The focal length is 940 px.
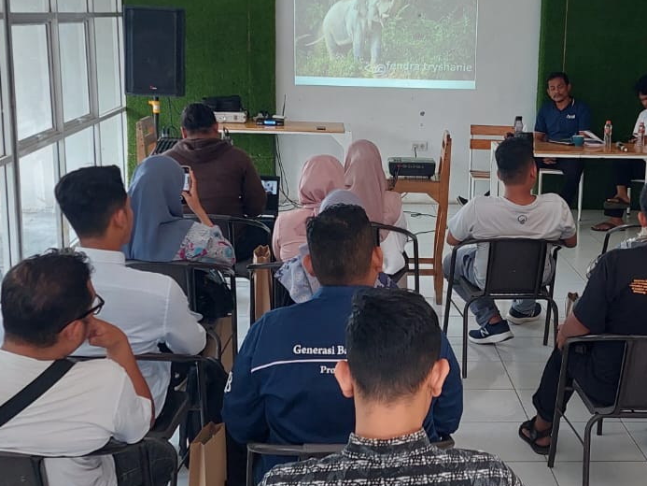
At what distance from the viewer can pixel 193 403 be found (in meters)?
3.32

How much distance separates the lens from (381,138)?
874cm

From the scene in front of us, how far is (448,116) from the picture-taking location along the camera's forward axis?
8.67m

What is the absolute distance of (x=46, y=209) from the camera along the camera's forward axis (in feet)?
23.4

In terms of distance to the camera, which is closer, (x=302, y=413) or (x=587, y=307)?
(x=302, y=413)

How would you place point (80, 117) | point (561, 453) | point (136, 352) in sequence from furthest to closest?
1. point (80, 117)
2. point (561, 453)
3. point (136, 352)

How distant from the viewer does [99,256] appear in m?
2.85

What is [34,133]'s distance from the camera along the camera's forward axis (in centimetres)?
656

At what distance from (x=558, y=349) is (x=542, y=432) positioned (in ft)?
1.73

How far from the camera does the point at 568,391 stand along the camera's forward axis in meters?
3.36

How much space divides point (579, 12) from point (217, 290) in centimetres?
561

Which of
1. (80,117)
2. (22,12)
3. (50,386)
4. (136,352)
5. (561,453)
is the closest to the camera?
(50,386)

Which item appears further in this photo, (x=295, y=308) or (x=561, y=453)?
(x=561, y=453)

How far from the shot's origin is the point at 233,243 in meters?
4.65

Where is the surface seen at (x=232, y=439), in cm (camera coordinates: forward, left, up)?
(271, 24, -55)

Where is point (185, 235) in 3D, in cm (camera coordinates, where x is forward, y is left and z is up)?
(381, 53, 3)

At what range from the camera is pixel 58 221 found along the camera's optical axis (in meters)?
7.04

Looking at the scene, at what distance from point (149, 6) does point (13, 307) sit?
6462 millimetres

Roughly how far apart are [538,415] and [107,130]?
5.64 meters

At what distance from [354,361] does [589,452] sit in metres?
1.95

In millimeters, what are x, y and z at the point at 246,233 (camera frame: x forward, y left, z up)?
(4748, 365, 50)

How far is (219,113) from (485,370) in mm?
4237

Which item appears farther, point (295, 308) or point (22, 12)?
point (22, 12)
